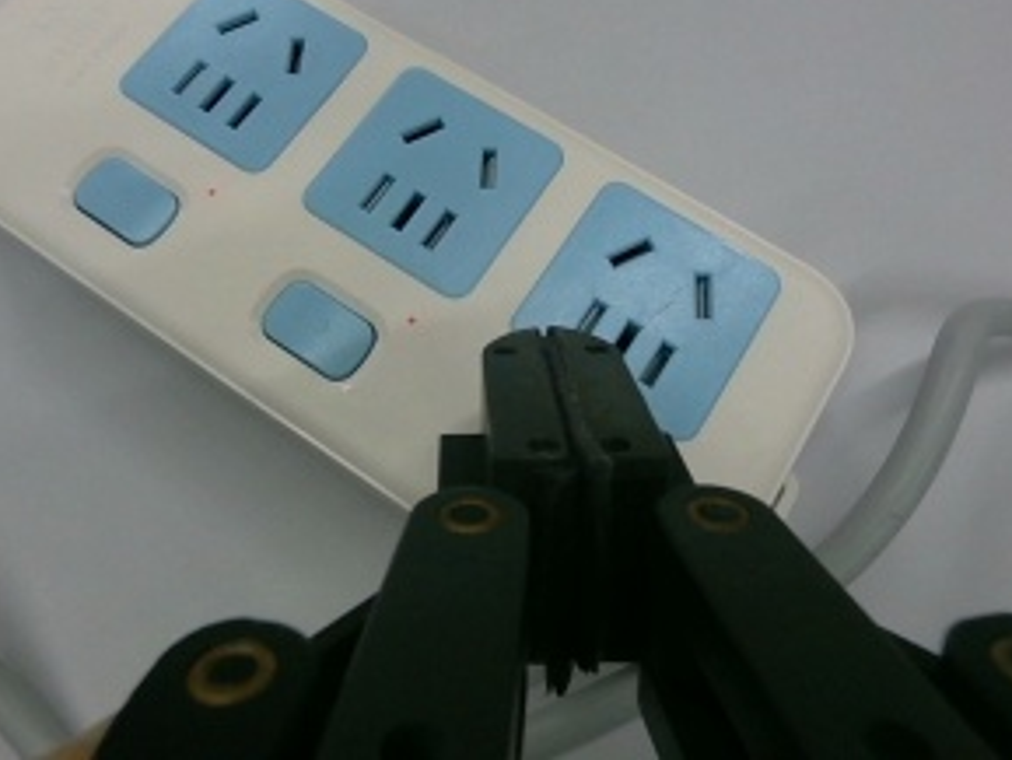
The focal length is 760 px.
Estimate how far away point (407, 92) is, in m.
0.135
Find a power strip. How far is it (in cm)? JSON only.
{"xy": [320, 208], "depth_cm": 12.8}
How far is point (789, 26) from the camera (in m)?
0.175
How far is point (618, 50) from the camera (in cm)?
17.3
